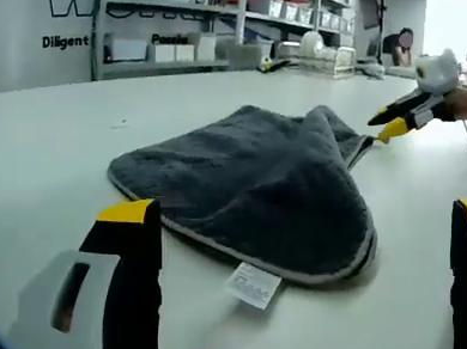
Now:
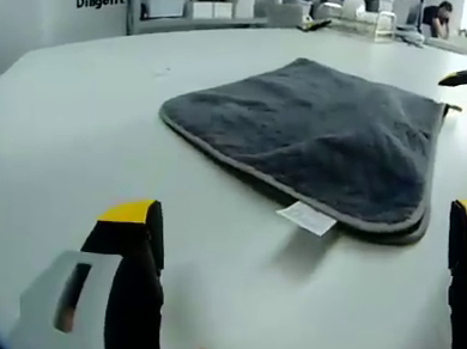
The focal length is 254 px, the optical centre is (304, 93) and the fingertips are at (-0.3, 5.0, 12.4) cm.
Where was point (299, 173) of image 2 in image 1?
[241, 233]
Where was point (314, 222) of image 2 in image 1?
[258, 287]
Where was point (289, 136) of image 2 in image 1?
[231, 193]
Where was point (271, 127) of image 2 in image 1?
[214, 184]
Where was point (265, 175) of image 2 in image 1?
[206, 238]
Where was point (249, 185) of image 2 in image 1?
[196, 250]
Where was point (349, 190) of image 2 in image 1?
[290, 243]
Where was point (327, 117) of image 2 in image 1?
[269, 168]
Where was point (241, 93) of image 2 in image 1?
[185, 149]
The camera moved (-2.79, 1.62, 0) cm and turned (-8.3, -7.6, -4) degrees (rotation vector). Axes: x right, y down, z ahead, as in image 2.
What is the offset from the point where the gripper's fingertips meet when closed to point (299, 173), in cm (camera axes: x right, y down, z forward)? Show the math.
In image 1: (241, 233)
Lens distortion: too large to triangulate
Estimated depth ≈ 19.6 cm
Right of the camera ≈ -0.4 cm
Down from the camera ≈ 6.5 cm
From the fingertips = (right, down, depth) - fingertips = (-0.4, 6.5, 19.6) - (-0.3, 5.0, 12.4) = (-0.1, 1.5, 7.2) cm
Between the fingers? no
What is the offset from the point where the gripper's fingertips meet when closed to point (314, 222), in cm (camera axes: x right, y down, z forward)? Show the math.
In image 1: (258, 287)
Lens distortion: too large to triangulate
Estimated depth ≈ 15.6 cm
Right of the camera ≈ 0.7 cm
Down from the camera ≈ 8.8 cm
From the fingertips = (right, down, depth) - fingertips = (0.7, 8.8, 15.6) - (-0.3, 5.0, 12.4) = (1.0, 3.8, 3.2) cm
Between the fingers? no
